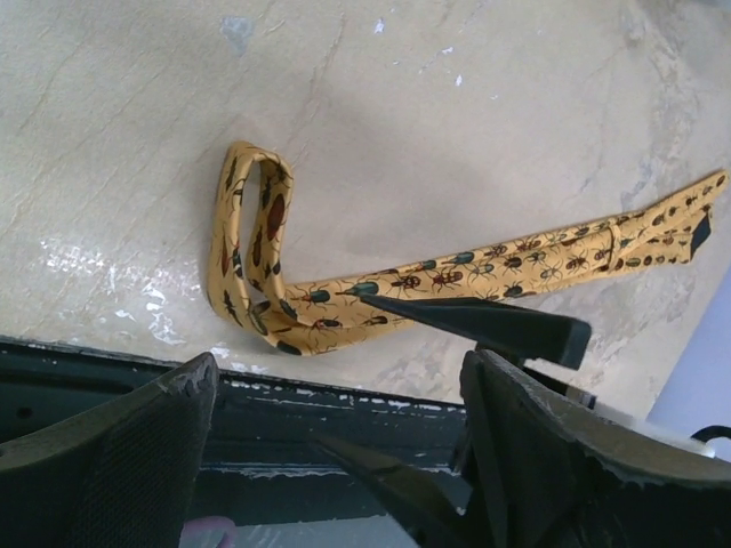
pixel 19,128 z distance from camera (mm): 211
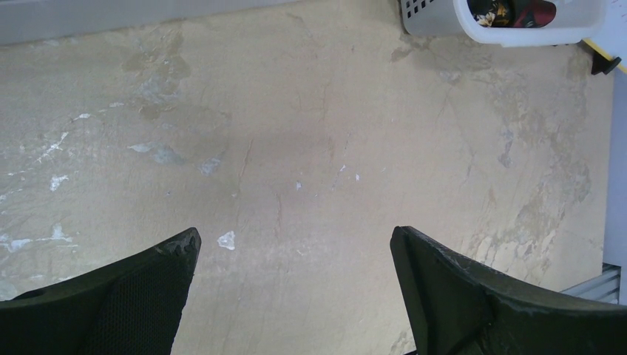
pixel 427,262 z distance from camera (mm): 117
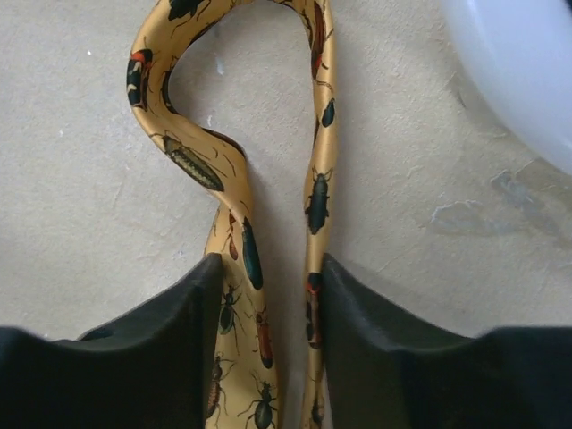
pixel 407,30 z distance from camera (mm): 152
